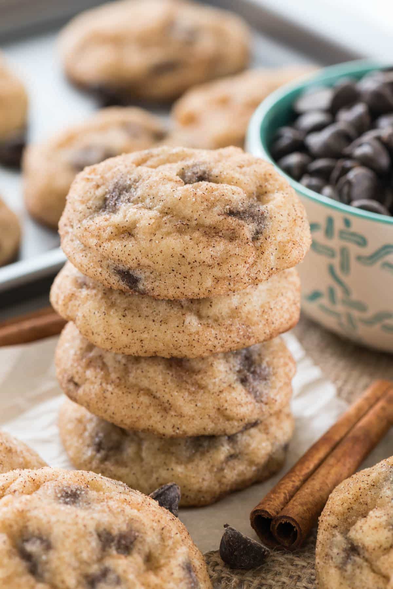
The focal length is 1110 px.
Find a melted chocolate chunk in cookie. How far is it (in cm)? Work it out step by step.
Position in the image: (35, 554)
Endpoints: (33, 535), (38, 580)
Span in the image = √((38 − 33)² + (580 − 535)²) = 45 px
Real span ≈ 1.0 cm
Depth = focal length × real span ÷ span in the image = 1110 × 1.0 ÷ 45 = 24.7 cm
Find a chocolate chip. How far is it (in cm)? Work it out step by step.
Position in the image: (251, 371)
Endpoints: (243, 349), (260, 397)
Span in the image = √((260 − 243)² + (397 − 349)²) = 51 px
Real span ≈ 1.5 cm
Depth = focal length × real span ÷ span in the image = 1110 × 1.5 ÷ 51 = 32.6 cm
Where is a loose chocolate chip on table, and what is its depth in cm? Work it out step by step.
Position in the image: (241, 550)
Endpoints: (221, 539), (263, 562)
Span in the image = √((263 − 221)² + (562 − 539)²) = 48 px
Real span ≈ 1.3 cm
Depth = focal length × real span ÷ span in the image = 1110 × 1.3 ÷ 48 = 30.1 cm
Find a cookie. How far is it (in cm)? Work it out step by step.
Position in the image: (182, 222)
Endpoints: (61, 222), (306, 222)
Span in the image = 306 − 61 = 245 px
Real span ≈ 6.4 cm
Depth = focal length × real span ÷ span in the image = 1110 × 6.4 ÷ 245 = 29.0 cm
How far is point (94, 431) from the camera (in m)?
0.335
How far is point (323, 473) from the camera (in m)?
0.327
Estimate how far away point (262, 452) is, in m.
0.332
